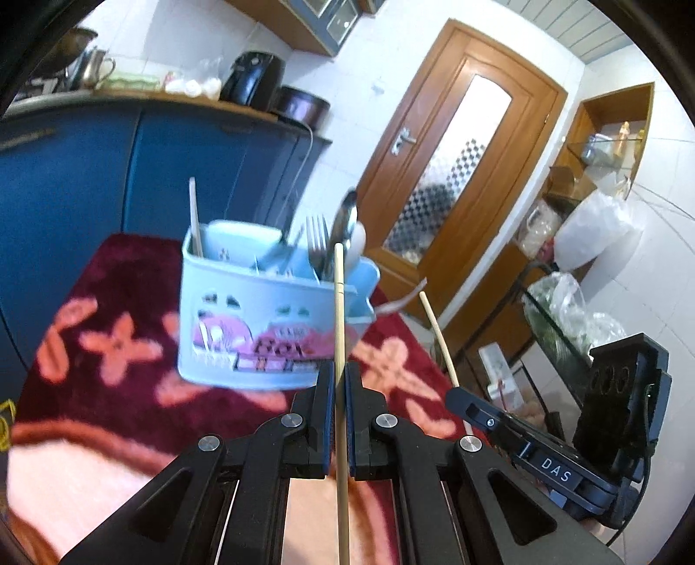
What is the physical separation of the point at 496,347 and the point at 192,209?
0.640 metres

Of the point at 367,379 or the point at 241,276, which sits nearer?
the point at 241,276

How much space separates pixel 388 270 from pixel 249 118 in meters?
1.219

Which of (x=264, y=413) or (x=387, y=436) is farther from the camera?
(x=264, y=413)

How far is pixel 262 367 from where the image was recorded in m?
0.250

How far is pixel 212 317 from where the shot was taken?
0.197m

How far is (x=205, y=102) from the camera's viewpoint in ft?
1.526

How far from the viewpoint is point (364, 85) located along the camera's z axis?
1206 mm

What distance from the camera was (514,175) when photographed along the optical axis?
1.210 meters

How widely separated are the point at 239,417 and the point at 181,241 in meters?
0.340

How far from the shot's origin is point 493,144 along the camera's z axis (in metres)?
1.176

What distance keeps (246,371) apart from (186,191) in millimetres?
656

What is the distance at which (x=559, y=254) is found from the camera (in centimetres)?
65.0

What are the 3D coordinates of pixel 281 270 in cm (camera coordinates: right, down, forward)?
(-6.1, -2.7, 26.4)

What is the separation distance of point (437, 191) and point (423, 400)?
1.377m

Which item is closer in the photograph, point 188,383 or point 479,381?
point 188,383

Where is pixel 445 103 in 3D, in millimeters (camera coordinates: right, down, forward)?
(588, -1100, 1142)

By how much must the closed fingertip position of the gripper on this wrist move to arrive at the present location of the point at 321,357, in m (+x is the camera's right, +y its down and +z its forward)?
(-0.022, 0.028, 0.146)

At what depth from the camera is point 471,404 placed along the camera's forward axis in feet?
0.508

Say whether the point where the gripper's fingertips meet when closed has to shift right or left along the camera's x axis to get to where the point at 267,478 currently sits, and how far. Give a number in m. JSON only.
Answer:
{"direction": "left", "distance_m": 0.019}

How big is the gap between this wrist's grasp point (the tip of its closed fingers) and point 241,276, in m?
0.103

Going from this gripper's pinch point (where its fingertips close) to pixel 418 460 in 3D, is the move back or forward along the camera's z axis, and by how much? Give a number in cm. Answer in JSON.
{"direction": "back", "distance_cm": 7.1}

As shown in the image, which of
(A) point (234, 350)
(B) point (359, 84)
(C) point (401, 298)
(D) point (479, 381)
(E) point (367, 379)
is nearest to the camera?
(A) point (234, 350)

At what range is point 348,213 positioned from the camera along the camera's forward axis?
0.814ft

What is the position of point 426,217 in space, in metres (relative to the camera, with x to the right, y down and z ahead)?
(0.502, -0.477, 1.490)

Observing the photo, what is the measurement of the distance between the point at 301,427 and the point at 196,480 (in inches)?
1.46

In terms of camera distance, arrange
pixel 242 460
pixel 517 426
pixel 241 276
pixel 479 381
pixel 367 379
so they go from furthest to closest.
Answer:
pixel 479 381
pixel 367 379
pixel 241 276
pixel 517 426
pixel 242 460
